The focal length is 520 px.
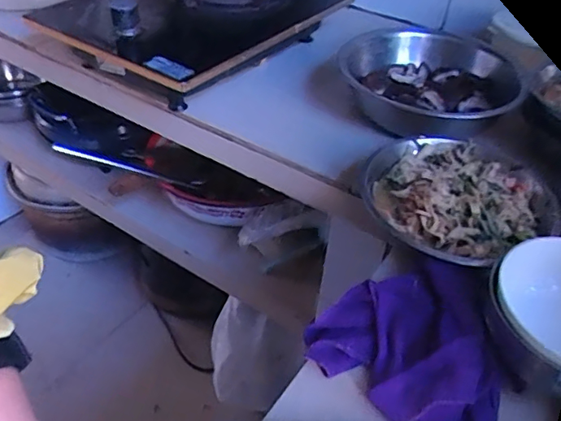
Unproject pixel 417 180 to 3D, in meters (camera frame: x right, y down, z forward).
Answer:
(0.149, -0.033, 0.568)

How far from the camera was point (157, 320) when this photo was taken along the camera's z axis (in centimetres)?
149.0

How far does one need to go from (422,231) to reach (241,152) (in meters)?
0.290

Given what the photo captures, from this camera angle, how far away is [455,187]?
55.0cm

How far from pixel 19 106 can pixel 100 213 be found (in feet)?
1.282

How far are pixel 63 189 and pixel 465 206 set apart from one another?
104.6 cm

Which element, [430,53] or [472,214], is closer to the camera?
[472,214]

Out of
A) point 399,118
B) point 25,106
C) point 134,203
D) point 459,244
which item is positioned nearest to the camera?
point 459,244

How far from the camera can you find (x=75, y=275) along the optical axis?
154.3 centimetres

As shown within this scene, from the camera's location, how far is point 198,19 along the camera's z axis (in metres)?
0.862

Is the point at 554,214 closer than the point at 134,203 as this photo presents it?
Yes

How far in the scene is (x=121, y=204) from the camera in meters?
1.131

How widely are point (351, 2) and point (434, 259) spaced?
0.704 m

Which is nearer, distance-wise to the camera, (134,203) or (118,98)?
(118,98)

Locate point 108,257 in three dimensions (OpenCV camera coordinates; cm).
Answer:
(-50.8, 13.8, 154.4)

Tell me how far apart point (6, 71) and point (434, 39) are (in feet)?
3.637

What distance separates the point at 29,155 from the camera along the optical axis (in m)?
1.321

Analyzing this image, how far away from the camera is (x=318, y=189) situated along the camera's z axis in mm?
668

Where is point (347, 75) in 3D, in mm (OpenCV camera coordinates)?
(100, -200, 777)

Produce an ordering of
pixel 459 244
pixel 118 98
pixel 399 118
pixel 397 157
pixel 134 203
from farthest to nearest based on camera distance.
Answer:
pixel 134 203 > pixel 118 98 > pixel 399 118 > pixel 397 157 > pixel 459 244

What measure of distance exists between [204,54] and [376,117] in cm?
36.2

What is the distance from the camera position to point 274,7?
842 millimetres

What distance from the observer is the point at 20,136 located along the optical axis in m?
1.320
